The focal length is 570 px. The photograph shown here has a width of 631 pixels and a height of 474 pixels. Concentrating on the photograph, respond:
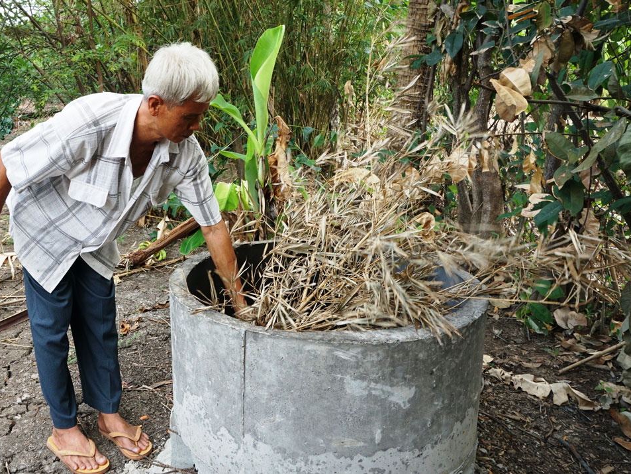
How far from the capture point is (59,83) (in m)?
3.83

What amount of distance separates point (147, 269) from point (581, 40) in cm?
247

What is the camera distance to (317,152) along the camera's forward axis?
330cm

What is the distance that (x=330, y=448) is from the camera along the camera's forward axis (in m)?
1.26

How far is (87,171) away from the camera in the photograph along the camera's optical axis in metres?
1.50

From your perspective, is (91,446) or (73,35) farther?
(73,35)

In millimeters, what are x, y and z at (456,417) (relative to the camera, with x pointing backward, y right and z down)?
(-1364, 338, 431)

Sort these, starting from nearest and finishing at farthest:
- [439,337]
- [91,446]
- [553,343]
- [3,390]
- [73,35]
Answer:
[439,337], [91,446], [3,390], [553,343], [73,35]

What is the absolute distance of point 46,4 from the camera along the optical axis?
369 cm

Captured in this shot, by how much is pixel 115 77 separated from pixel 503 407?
3294mm

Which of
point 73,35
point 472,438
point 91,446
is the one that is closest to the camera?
point 472,438

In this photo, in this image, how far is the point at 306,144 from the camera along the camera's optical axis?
3.40 meters

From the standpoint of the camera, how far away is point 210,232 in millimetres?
1613

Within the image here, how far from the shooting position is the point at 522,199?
2.49 metres

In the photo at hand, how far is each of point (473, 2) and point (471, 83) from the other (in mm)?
384

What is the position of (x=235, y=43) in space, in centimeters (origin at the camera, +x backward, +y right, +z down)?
(-319, -45, -108)

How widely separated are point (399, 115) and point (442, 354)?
905mm

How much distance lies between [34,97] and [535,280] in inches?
143

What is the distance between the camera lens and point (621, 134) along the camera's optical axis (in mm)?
1298

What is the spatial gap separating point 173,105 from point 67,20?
2940 millimetres

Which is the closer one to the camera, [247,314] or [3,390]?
[247,314]

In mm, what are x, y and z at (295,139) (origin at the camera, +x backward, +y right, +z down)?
(-3303, -115, -564)

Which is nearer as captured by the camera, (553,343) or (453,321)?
(453,321)
